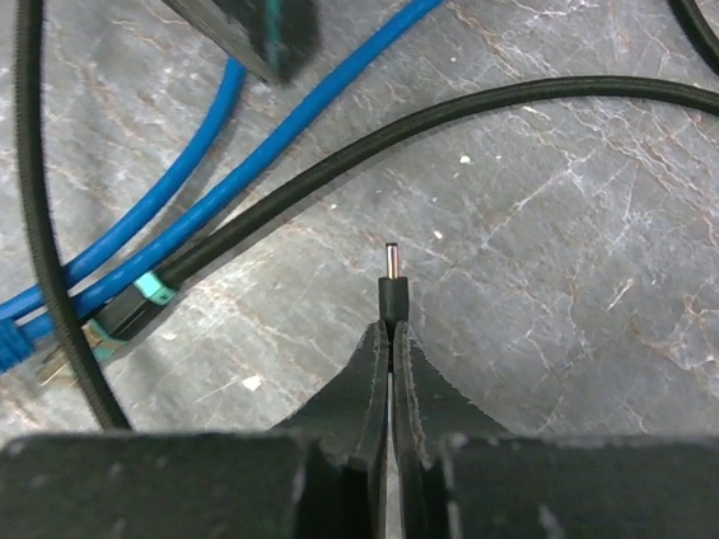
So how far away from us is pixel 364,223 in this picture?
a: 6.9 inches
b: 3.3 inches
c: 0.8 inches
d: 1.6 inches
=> a: 6.9 inches
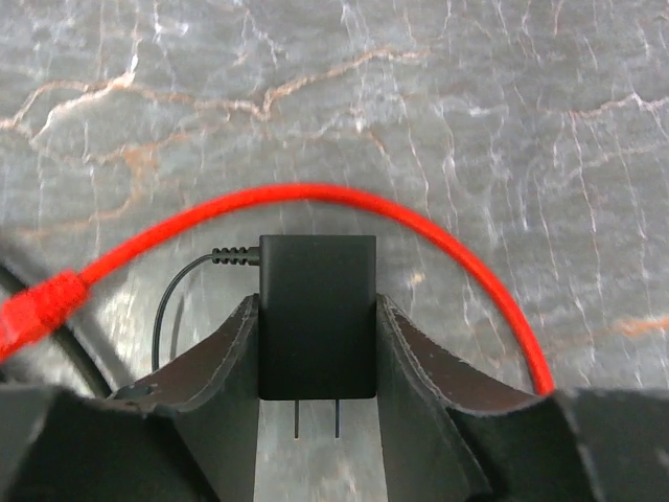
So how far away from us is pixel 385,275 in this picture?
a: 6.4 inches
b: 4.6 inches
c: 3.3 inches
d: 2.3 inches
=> a: 6.4 inches
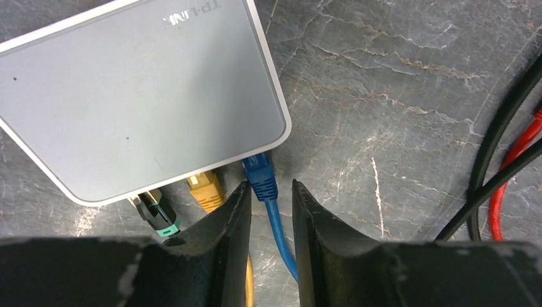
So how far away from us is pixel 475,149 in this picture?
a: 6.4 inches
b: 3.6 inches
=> a: 6.4 inches
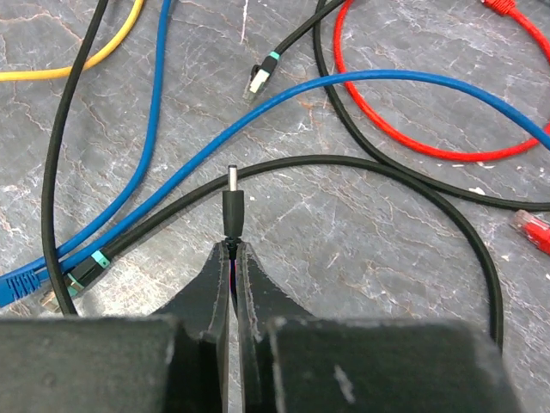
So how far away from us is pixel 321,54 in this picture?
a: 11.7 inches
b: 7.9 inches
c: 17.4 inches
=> a: 11.7 inches
